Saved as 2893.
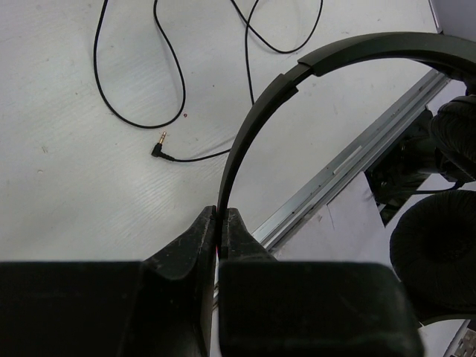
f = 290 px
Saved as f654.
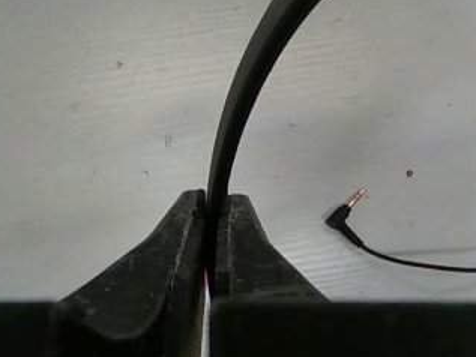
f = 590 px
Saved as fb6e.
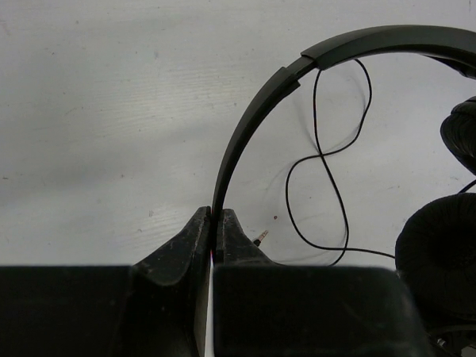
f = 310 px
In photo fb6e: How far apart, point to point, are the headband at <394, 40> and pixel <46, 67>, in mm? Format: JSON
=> {"value_mm": 269}
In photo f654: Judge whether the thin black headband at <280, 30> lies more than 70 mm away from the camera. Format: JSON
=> {"value": true}
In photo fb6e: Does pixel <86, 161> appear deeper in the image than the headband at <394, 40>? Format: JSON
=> {"value": true}
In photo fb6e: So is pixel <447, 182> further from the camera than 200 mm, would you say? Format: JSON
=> {"value": true}
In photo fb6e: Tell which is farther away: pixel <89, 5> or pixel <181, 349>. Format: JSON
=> {"value": "pixel <89, 5>"}
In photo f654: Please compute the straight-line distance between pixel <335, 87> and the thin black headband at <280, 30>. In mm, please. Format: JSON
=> {"value_mm": 215}
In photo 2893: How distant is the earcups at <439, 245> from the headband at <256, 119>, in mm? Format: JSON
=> {"value_mm": 126}
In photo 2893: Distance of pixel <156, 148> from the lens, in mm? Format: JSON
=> {"value_mm": 299}
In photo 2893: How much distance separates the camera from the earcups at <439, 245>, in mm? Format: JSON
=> {"value_mm": 155}
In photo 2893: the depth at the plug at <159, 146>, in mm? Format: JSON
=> {"value_mm": 300}
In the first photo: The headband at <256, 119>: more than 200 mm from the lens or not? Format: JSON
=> {"value": false}
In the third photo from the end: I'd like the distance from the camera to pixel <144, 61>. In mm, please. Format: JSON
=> {"value_mm": 292}
